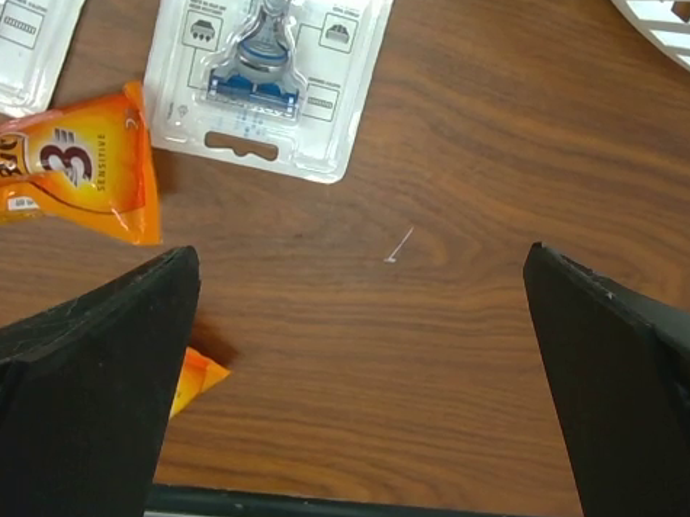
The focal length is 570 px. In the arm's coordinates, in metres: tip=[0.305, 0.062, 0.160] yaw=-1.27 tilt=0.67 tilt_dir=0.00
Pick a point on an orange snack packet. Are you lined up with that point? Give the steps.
Orange snack packet: pixel (74, 163)
Going straight down, the gripper lands at: (298, 155)
Gap right in the image ≈ -0.095 m
Gap up in the image ≈ 0.007 m
Image right, in the arm's axes = (cos(yaw), sin(yaw)) = (cos(-1.27), sin(-1.27)) = (0.296, -0.955)
Image up, in the arm's axes = (-sin(yaw), cos(yaw)) = (0.955, 0.296)
Move = gap right × image right + gap up × image up = -0.095 × (0.296, -0.955) + 0.007 × (0.955, 0.296) = (-0.021, 0.093) m
New position = tip + move = (0.305, 0.062) + (-0.021, 0.093) = (0.284, 0.155) m
Length of the move = √((-0.021)² + 0.093²) = 0.095 m
Lined up (within 0.02 m)? 0.095 ≥ 0.02, so no
